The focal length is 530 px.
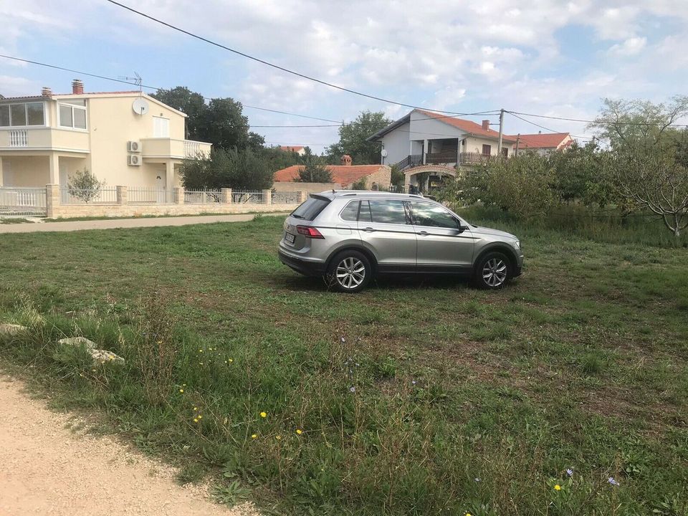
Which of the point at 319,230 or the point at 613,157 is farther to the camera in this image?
the point at 613,157

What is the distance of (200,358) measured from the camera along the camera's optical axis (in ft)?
15.0

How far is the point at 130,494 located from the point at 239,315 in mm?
3686

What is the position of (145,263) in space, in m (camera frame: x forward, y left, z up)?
(10.70, 3.97, -0.11)

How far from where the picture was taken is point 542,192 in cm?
1866

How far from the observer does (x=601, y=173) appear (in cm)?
1766

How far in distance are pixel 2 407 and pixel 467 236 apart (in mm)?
6849

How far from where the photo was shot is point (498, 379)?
15.3 ft

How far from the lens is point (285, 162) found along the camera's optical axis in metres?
70.8

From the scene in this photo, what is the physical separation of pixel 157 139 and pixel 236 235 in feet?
66.0

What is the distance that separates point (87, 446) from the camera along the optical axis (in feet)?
11.1

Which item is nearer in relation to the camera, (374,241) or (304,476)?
(304,476)

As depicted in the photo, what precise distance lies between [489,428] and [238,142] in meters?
46.6

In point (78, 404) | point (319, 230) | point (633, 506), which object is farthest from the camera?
point (319, 230)

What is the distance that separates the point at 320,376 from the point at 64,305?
4.05m

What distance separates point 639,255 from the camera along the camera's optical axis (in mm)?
13227

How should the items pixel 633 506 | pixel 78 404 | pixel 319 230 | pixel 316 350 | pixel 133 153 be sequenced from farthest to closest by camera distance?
pixel 133 153 > pixel 319 230 > pixel 316 350 > pixel 78 404 > pixel 633 506

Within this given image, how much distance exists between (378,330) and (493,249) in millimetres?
3664

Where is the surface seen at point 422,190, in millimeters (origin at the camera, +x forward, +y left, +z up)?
(51219, -7522, 6491)

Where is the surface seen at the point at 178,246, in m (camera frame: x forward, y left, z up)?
(13.33, 4.12, 0.28)

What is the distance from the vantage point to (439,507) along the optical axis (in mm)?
2758

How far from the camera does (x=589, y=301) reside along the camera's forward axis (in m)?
7.95
